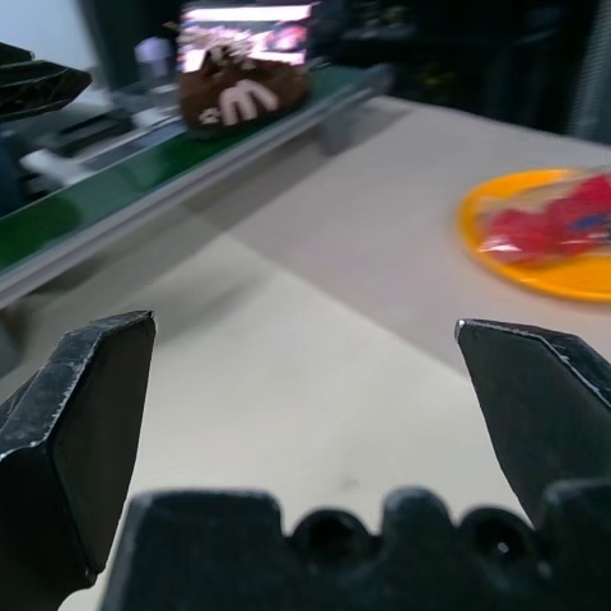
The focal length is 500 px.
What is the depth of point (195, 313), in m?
0.430
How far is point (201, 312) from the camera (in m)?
0.430
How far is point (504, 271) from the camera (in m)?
0.391
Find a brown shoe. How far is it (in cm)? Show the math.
Position in the image: (234, 92)
Endpoints: (229, 48), (255, 124)
Size in the image = √((255 − 229)² + (124 − 48)²) = 80 px
True size ≈ 7.6 cm
Depth = focal length × true size / size in the image = 500 × 7.6 / 80 = 47.5 cm
